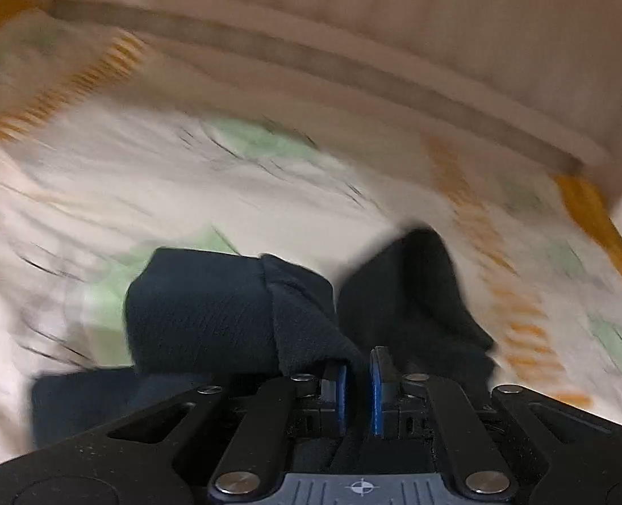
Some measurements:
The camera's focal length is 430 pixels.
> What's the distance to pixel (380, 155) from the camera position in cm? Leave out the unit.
85.1
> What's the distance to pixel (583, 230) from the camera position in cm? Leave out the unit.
88.1
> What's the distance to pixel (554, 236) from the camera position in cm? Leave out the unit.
80.6
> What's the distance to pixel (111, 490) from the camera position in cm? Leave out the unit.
5.6
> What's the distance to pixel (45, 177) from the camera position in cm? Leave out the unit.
47.0
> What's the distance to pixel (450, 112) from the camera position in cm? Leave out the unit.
105.8
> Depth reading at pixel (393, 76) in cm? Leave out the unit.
101.9
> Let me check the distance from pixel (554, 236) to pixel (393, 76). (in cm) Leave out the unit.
57.0
